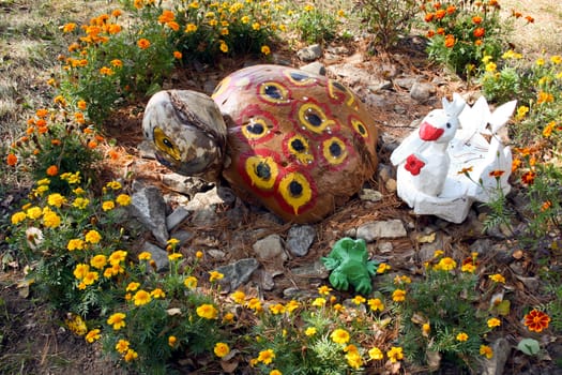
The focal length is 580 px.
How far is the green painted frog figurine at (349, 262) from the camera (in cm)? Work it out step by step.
Edge pixels: (347, 237), (347, 291)
Physical size ~ 28.0 cm
Size in the image = 291 - 237 = 54 px
Distance = focal length * physical size / size in the image = 580 * 28.0 / 54 = 300.7 cm
